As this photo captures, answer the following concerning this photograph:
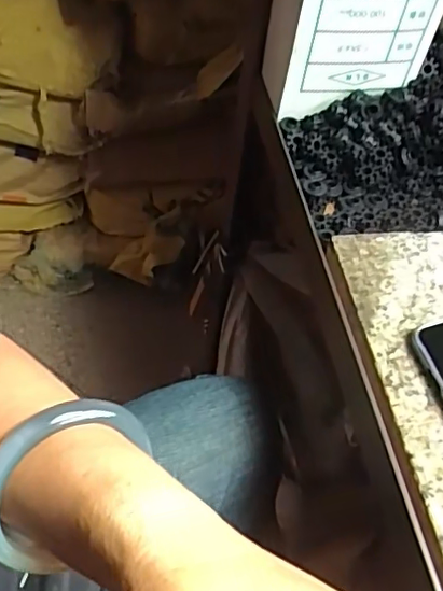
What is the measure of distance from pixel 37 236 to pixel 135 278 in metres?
0.241

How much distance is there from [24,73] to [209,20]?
311 millimetres

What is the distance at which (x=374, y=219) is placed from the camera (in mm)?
467

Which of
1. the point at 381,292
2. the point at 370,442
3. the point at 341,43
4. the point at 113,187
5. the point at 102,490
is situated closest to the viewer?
the point at 102,490

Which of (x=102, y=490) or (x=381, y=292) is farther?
(x=381, y=292)

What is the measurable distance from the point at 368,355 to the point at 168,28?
0.764 meters

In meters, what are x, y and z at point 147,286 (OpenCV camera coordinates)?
(-0.162, -0.019, 1.331)

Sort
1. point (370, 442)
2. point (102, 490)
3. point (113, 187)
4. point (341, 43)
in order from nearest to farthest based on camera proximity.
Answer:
point (102, 490), point (341, 43), point (370, 442), point (113, 187)

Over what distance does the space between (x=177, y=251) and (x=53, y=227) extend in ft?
0.991

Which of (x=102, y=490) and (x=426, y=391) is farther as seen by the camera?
(x=426, y=391)

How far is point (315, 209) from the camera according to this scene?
46.5cm

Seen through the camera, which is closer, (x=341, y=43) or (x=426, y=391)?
(x=426, y=391)

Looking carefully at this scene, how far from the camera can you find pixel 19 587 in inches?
14.83

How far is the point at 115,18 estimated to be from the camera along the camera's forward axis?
0.970m

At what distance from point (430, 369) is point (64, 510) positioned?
237 millimetres

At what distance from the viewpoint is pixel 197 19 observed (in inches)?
37.84

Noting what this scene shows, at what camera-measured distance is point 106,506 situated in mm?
189

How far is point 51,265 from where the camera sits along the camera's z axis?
1.347 meters

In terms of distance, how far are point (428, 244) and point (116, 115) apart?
2.445 ft

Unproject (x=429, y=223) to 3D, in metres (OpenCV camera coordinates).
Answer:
(0.156, -0.054, 0.465)

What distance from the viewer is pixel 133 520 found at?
0.605ft

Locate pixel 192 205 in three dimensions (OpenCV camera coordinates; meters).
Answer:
(-0.061, -0.189, 1.284)

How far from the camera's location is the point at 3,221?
4.296ft
